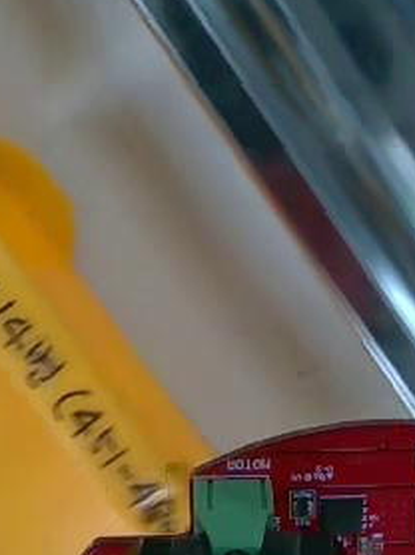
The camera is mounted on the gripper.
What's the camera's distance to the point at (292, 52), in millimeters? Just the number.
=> 197
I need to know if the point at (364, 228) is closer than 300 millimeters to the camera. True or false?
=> true
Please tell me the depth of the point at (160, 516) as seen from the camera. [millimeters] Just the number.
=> 176
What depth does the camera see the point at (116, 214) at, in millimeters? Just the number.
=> 220
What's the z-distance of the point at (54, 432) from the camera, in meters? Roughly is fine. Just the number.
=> 0.17
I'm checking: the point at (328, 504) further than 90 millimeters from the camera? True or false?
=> true
